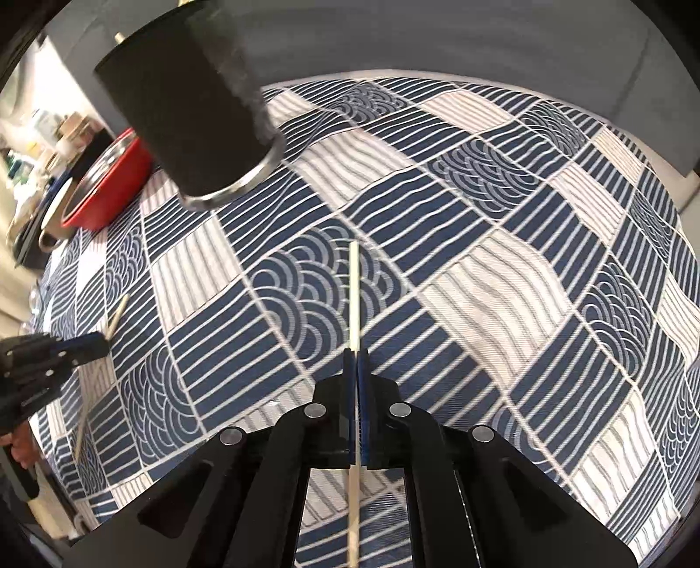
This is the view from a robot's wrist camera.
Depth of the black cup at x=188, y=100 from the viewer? 11.7 cm
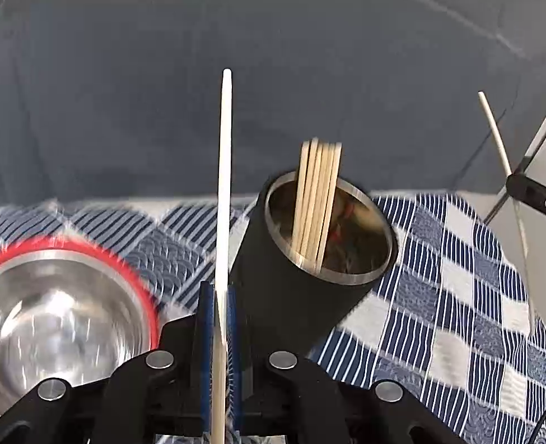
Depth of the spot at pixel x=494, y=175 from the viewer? 67.0 cm
